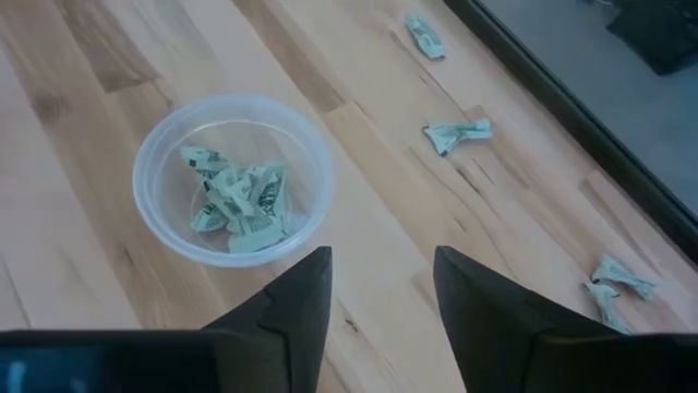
Input: Estimate depth: pixel <333, 274>.
A) 0.24 m
B) 1.12 m
C) 0.52 m
D) 0.11 m
Output: A) 0.24 m
Input: Relative to the camera, is pixel <275, 118> nearer than pixel <142, 175>?
A) No
B) Yes
Output: A) No
Input: How far from the camera would you say pixel <189, 275> is?
A) 0.45 m
B) 0.22 m
C) 0.15 m
D) 0.31 m
Output: B) 0.22 m
Input: Distance, pixel <275, 118> to pixel <189, 275>?
A) 0.11 m
B) 0.24 m
C) 0.50 m
D) 0.05 m
Output: A) 0.11 m
Input: What's the camera's distance to pixel <265, 78>?
A) 0.30 m
B) 0.19 m
Output: A) 0.30 m
Input: Can you tell me whether pixel <208, 61> or pixel <166, 209> is closer to the camera?
A) pixel <208, 61>
B) pixel <166, 209>
Output: B) pixel <166, 209>
